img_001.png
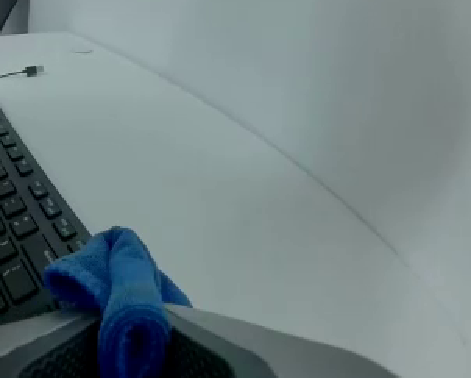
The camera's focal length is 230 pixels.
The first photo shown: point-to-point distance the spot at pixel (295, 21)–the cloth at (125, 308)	16.1in.
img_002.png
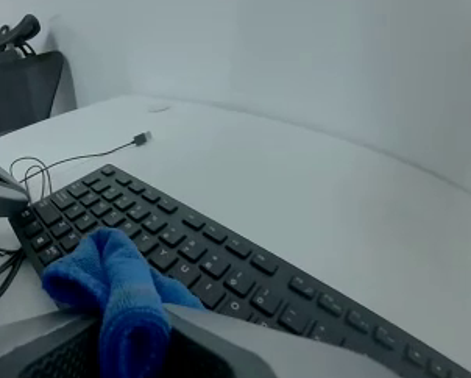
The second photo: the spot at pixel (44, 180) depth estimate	9.4in.
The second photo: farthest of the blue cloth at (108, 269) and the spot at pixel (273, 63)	The spot at pixel (273, 63).
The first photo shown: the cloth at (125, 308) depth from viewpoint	2.8in.
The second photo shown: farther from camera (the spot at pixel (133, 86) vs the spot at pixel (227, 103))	The spot at pixel (133, 86).
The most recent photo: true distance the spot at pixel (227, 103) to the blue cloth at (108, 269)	19.2in.
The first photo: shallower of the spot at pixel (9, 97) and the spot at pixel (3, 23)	The spot at pixel (9, 97).
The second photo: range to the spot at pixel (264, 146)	15.2in.
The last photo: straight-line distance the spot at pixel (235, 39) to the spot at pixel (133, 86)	13.7in.
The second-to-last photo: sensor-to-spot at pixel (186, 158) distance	11.3in.
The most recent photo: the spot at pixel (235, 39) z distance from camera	17.5in.
